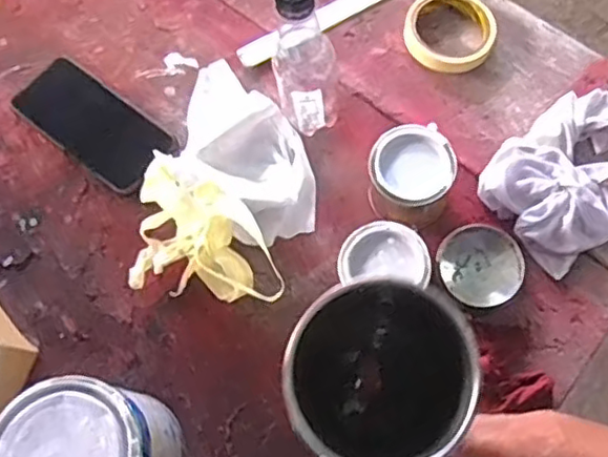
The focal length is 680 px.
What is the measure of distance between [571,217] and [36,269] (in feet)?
1.615

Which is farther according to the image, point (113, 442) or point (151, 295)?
point (151, 295)

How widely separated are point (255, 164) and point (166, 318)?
16.4cm

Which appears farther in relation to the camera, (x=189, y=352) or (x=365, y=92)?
(x=365, y=92)

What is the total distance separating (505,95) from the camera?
0.678m

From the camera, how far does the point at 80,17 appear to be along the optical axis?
73.7 centimetres

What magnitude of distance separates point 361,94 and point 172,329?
0.958 feet

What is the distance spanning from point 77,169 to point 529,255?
1.441ft

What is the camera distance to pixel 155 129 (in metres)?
0.678

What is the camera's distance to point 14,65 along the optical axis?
720 mm

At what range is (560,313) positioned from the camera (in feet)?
1.960

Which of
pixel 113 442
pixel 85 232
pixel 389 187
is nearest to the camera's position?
pixel 113 442

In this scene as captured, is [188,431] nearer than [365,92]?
Yes

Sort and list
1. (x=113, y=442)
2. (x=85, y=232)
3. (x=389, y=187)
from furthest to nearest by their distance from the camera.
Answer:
(x=85, y=232) > (x=389, y=187) > (x=113, y=442)

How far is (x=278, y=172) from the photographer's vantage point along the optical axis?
0.649 meters

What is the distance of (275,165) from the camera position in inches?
25.76

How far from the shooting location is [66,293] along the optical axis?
25.07 inches

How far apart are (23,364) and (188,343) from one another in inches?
5.45

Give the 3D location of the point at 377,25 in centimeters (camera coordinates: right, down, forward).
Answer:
(7.9, -21.8, 71.3)

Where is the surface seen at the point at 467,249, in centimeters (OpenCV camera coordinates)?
(15.2, 2.0, 62.1)

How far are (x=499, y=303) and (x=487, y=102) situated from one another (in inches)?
8.55

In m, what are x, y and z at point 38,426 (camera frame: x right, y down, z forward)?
(-0.174, 0.130, 0.470)

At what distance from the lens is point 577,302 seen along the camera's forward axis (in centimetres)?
59.9
